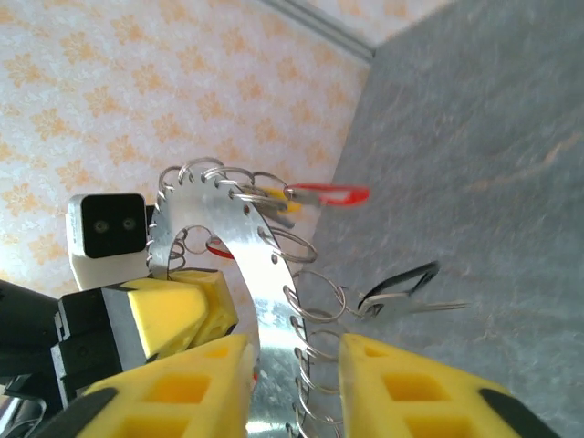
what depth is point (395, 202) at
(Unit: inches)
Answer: 21.1 in
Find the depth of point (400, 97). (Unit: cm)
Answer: 61.8 cm
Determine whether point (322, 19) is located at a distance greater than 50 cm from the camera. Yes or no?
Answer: yes
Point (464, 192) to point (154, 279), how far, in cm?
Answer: 35.9 cm
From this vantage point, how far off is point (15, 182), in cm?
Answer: 61.4 cm
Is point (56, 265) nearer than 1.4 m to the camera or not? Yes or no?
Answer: yes
